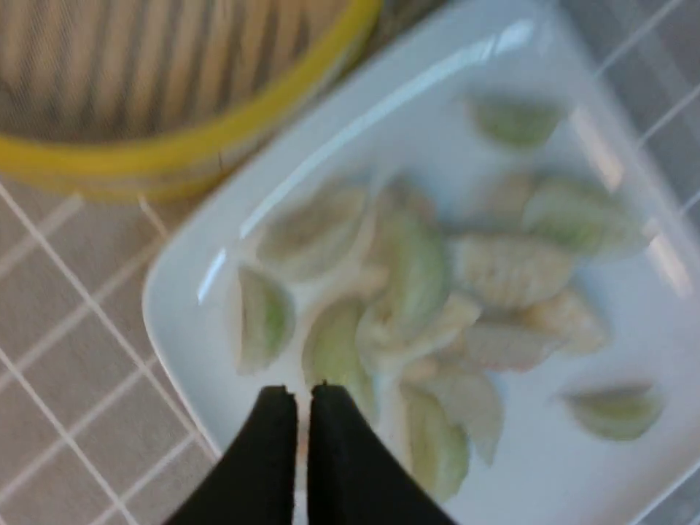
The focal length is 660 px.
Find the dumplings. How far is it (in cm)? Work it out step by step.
Position in the image: (507, 269)
Opposite edges: (452, 270), (572, 272)
Size in the image = sqrt((572 - 452)**2 + (272 - 270)**2) = 120 px
Actual size ~ 5.2 cm
Depth = focal length * actual size / size in the image = 660 * 5.2 / 120 = 28.6 cm
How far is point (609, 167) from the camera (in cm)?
31.6
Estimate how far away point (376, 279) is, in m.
0.305
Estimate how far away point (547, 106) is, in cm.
31.4
